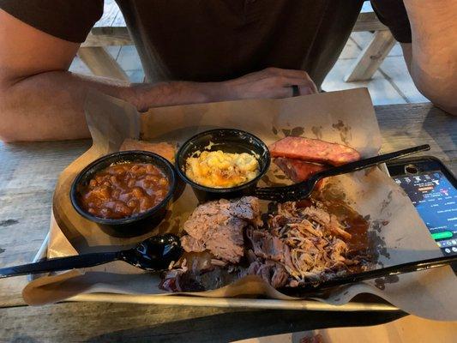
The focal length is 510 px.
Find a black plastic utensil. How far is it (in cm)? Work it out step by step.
Pixel: (340, 170)
Edges: (258, 197), (429, 146)
Span in pixels = sqrt((429 - 258)**2 + (197 - 146)**2) = 178 px
True span ~ 17.4 cm
Depth = focal length * true span / span in pixels = 510 * 17.4 / 178 = 49.9 cm
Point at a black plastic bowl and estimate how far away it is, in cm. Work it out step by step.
Pixel: (133, 219)
Edges: (70, 190), (175, 189)
Span in pixels = sqrt((175 - 70)**2 + (190 - 189)**2) = 105 px
True span ~ 10.1 cm
Depth = focal length * true span / span in pixels = 510 * 10.1 / 105 = 49.1 cm
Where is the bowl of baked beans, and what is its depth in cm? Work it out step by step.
Pixel: (124, 189)
Edges: (70, 197), (176, 180)
Span in pixels = sqrt((176 - 70)**2 + (197 - 180)**2) = 107 px
True span ~ 10.4 cm
Depth = focal length * true span / span in pixels = 510 * 10.4 / 107 = 49.6 cm
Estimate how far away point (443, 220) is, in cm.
45.7
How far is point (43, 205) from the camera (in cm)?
49.9
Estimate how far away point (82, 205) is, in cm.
48.1
